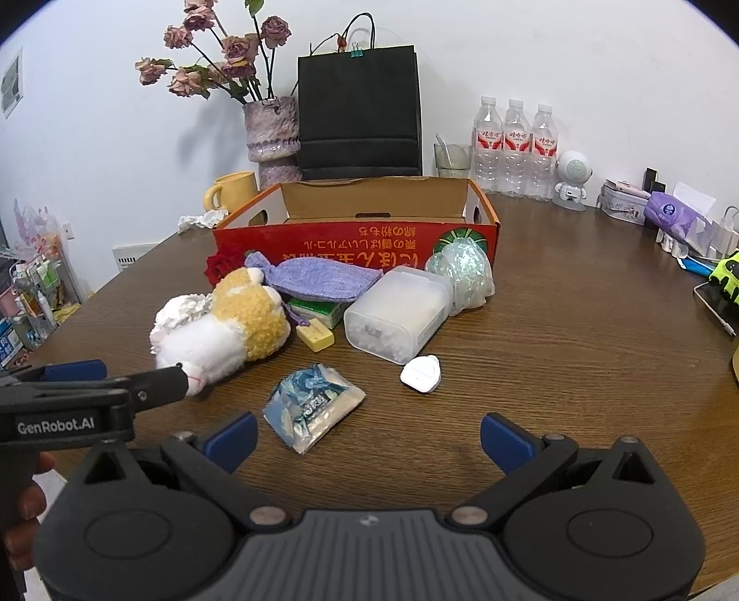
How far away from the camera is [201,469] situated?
0.224 ft

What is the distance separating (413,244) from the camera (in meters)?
0.356

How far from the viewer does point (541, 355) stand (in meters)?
0.277

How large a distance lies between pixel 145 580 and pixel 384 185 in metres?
0.578

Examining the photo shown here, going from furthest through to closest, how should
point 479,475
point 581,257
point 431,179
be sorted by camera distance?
point 431,179 > point 581,257 > point 479,475

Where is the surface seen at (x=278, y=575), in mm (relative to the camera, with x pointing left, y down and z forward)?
(14, 36, 40)

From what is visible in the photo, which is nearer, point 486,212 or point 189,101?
point 486,212

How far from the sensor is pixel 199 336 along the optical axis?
243mm

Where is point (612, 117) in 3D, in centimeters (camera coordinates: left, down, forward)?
(-56.0, -49.8, 53.0)

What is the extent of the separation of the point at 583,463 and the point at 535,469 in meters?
0.019

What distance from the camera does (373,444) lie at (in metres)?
0.219

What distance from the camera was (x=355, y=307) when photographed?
278 millimetres

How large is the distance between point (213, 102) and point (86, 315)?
0.699m

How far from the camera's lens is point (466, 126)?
0.659 meters

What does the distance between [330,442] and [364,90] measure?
658 mm

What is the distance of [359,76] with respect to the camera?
55.3cm

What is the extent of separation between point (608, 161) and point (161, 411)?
952 mm

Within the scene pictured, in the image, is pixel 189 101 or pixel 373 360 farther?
pixel 189 101

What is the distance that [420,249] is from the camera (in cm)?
35.9

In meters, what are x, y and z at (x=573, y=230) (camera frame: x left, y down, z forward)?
(-0.366, -0.183, 0.525)

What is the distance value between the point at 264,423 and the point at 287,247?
21.6cm

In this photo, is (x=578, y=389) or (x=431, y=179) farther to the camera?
(x=431, y=179)

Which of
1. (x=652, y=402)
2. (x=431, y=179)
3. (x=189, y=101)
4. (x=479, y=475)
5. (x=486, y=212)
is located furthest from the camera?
(x=189, y=101)
